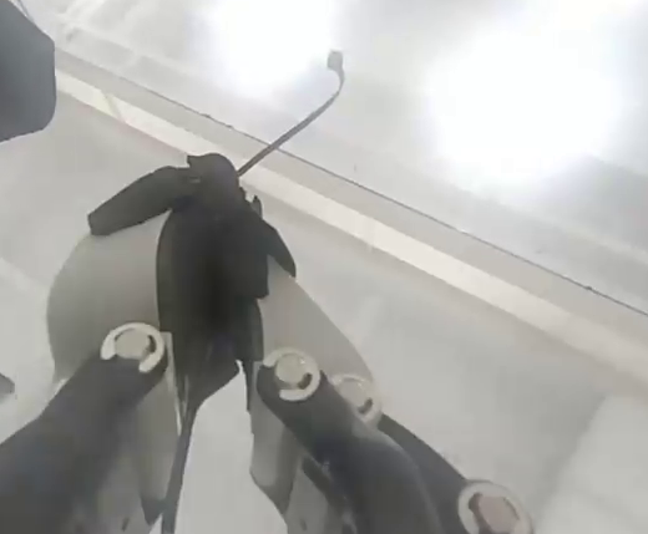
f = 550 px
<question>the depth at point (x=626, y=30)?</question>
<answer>4.77 m</answer>
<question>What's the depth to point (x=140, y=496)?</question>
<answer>0.09 m</answer>
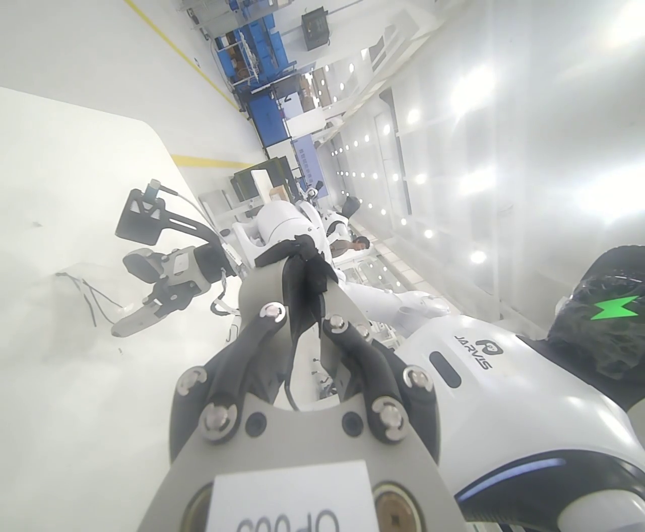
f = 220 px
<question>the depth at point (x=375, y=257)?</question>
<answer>6.63 m</answer>
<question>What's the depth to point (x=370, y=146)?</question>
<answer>6.42 m</answer>
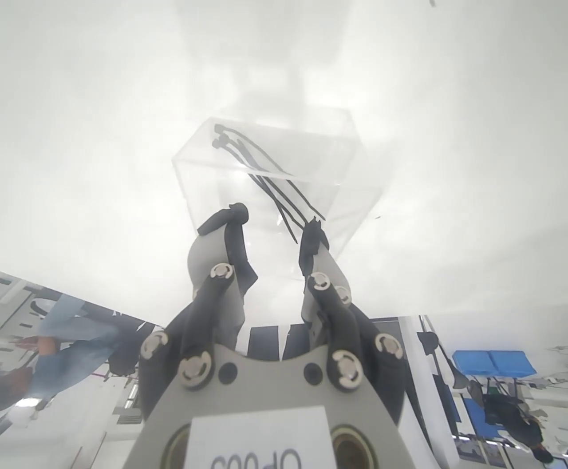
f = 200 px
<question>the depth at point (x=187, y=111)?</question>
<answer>0.11 m</answer>
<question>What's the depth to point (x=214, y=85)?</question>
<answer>0.10 m</answer>
